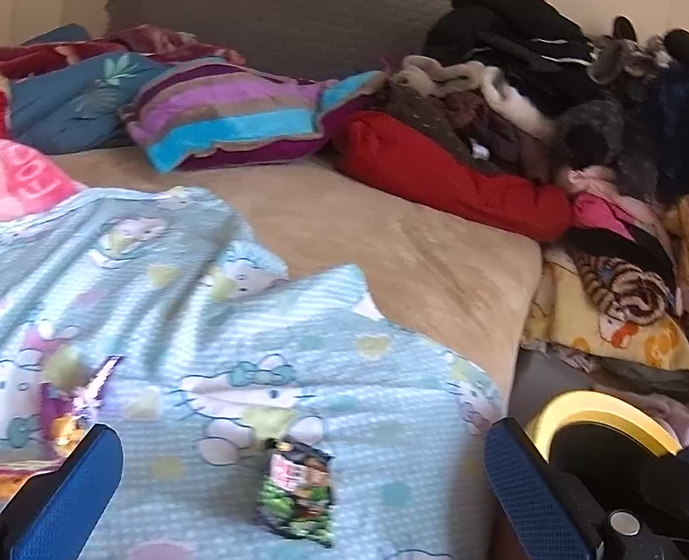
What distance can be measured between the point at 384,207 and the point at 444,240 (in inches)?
5.05

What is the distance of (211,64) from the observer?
0.766 meters

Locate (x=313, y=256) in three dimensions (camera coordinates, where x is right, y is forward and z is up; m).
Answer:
(-0.036, 0.531, 0.028)

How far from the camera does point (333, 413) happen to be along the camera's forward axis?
308mm

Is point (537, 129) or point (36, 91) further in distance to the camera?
point (537, 129)

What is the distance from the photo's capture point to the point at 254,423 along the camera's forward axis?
0.283 m

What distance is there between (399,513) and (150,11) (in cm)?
210.6

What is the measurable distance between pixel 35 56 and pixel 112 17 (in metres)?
1.070

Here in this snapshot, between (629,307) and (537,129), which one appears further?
(537,129)

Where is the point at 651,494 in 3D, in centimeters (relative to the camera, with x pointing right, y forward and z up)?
(10.8, 11.3, -6.9)

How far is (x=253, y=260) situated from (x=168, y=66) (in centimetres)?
64.5

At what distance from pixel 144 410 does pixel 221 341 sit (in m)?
0.091

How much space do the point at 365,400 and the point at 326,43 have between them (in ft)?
4.693

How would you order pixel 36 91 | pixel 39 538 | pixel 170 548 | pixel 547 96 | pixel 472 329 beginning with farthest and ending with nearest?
1. pixel 547 96
2. pixel 36 91
3. pixel 472 329
4. pixel 170 548
5. pixel 39 538

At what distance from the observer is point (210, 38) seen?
1533 mm

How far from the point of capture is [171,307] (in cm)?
35.0

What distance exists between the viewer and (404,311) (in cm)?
46.9

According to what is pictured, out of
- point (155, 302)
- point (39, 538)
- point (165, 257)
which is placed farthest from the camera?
point (165, 257)

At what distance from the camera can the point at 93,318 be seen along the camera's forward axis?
12.27 inches

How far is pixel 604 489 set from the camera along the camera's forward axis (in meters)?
0.368

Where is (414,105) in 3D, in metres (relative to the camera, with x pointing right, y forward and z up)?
(0.146, 0.847, 0.351)

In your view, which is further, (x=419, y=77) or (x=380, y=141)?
(x=419, y=77)

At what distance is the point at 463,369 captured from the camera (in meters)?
0.406
